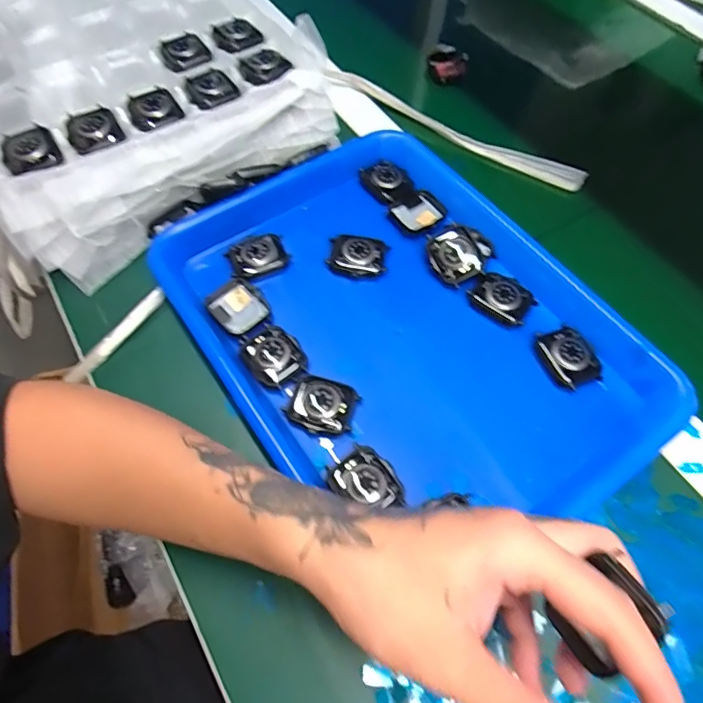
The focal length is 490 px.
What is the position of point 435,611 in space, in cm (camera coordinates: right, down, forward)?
(3.1, 9.5, 18.3)

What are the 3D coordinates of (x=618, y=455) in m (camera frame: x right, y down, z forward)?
(0.166, 0.064, 0.308)

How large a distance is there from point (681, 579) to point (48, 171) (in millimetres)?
494

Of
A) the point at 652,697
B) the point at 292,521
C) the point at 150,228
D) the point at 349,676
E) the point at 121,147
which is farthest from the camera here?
the point at 150,228

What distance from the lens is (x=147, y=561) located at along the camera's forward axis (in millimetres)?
898

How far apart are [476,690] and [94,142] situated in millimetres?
413

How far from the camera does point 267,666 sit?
10.80 inches

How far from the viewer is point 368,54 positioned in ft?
3.029

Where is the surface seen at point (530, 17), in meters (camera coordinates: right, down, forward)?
(0.284, -0.533, 0.781)

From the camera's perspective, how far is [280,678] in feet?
0.894

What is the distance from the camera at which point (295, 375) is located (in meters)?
0.344

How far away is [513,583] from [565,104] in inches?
102.10

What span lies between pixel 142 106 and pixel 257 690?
40.7cm

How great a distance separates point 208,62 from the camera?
41.2cm

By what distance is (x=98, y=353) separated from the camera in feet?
1.156

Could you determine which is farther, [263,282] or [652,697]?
[263,282]

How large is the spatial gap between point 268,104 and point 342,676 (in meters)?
0.403

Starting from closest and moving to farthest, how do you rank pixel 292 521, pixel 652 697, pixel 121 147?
1. pixel 652 697
2. pixel 292 521
3. pixel 121 147

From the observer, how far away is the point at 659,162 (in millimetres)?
2323

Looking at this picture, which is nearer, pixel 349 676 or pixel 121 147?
pixel 349 676

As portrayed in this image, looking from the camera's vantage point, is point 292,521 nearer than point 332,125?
Yes

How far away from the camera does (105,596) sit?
2.981 feet

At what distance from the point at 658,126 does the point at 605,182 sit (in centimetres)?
32.0
